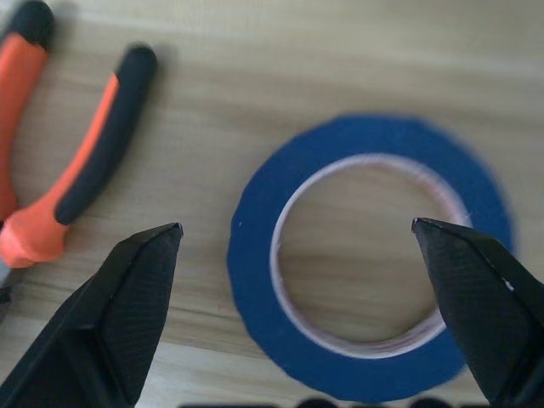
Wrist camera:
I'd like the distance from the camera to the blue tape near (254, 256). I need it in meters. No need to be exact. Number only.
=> 0.14
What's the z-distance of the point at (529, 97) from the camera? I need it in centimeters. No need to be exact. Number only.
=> 16
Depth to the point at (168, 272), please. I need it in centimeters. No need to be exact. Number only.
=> 9
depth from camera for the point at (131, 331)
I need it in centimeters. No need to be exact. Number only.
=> 7
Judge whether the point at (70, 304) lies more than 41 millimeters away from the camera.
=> yep
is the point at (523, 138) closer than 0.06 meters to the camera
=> nope
